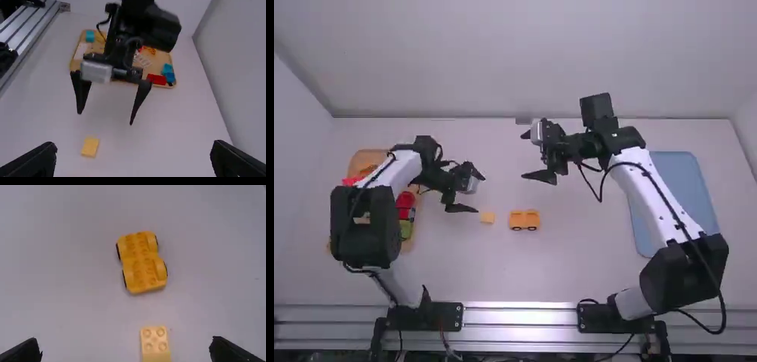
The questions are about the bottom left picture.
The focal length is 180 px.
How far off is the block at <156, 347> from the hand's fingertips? Close to 0.126 metres.
